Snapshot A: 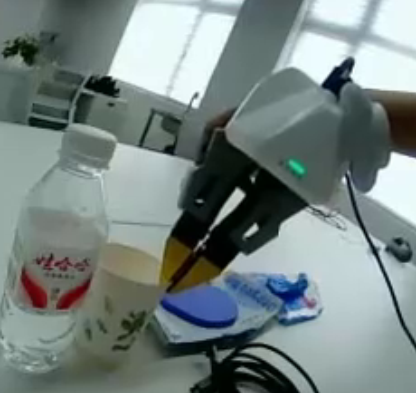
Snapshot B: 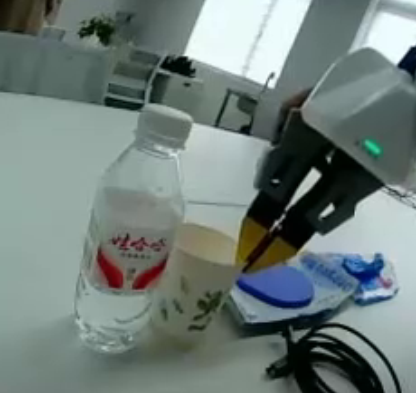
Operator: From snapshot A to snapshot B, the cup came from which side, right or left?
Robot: left
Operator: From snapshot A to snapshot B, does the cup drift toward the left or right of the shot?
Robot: right
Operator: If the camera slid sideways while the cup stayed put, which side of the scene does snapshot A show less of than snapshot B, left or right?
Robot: left
